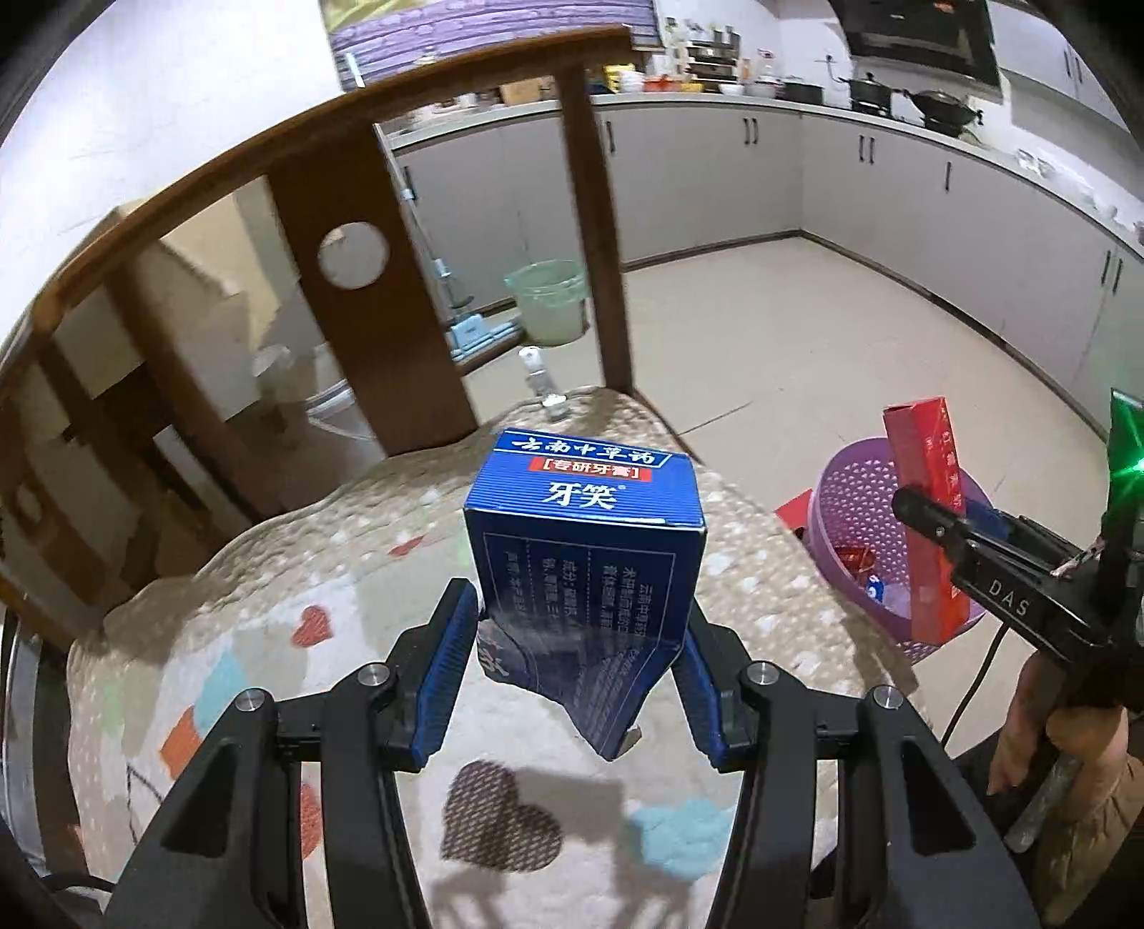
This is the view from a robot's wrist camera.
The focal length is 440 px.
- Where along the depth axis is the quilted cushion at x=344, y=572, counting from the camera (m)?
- About 0.342 meters
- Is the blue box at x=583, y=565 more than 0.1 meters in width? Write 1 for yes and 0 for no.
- 0
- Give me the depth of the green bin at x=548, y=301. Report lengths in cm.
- About 123.8 centimeters
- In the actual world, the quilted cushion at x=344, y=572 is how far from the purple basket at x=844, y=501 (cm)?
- About 50.3 centimeters
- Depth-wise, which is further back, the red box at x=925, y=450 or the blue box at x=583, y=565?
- The red box
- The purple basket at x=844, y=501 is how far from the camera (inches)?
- About 16.2 inches
